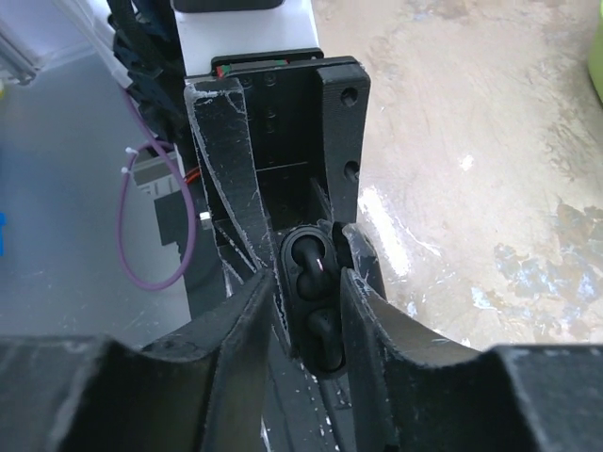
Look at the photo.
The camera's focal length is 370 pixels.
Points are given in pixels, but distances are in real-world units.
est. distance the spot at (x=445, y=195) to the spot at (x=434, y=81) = 16.7 centimetres
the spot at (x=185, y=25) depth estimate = 14.6 centimetres
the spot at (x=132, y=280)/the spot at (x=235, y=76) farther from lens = The spot at (x=132, y=280)
